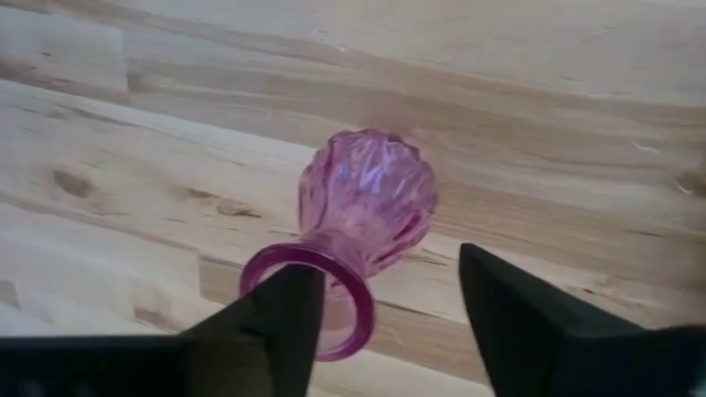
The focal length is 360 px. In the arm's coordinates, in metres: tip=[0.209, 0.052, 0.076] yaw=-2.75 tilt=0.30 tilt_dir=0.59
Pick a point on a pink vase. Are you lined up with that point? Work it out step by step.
Pink vase: pixel (366, 182)
Spot straight below the gripper: (407, 229)
Offset right in the picture ~ -0.015 m
Offset up in the picture ~ 0.015 m
Picture right, in the arm's axes = (cos(yaw), sin(yaw)) = (cos(-2.75), sin(-2.75)) = (-0.924, -0.382)
Picture up, in the arm's axes = (-sin(yaw), cos(yaw)) = (0.382, -0.924)
Move = offset right * picture right + offset up * picture up = -0.015 * (-0.924, -0.382) + 0.015 * (0.382, -0.924) = (0.020, -0.008) m
Goal = tip + move = (0.209, 0.052) + (0.020, -0.008) = (0.229, 0.044) m
Length of the move = sqrt(0.020**2 + (-0.008)**2) = 0.022 m
Lined up (within 0.02 m)? 0.022 >= 0.02, so no
